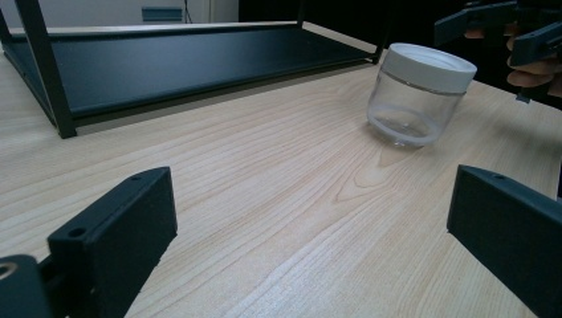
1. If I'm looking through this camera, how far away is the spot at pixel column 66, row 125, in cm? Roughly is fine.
Approximately 21 cm.
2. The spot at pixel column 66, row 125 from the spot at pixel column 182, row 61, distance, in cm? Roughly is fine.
Approximately 17 cm.
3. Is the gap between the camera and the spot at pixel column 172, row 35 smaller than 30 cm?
No.
